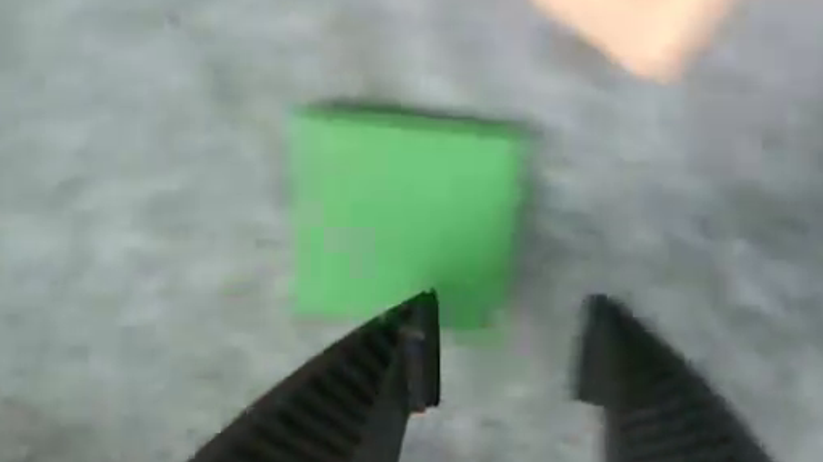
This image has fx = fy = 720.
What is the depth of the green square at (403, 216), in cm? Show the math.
Physical size: about 3.5 cm
Endpoints: (294, 206), (514, 228)
Size in the image = sqrt((514 - 294)^2 + (228 - 206)^2) = 221 px
Distance from the camera = focal length * physical size / size in the image = 720 * 3.5 / 221 = 11.4 cm
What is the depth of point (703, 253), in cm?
12.9
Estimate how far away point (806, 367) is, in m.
0.139
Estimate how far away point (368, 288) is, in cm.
12.1
